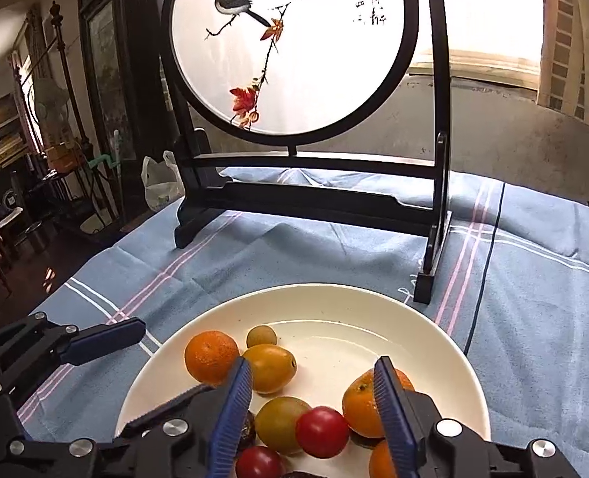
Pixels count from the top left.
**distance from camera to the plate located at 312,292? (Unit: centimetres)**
28.2 centimetres

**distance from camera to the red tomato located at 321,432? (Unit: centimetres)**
15.0 centimetres

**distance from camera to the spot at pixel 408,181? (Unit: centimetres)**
49.5 centimetres

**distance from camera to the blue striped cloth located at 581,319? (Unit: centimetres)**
22.4 centimetres

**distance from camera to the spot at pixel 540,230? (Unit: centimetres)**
34.8 centimetres

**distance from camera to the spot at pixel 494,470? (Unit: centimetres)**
5.4 centimetres

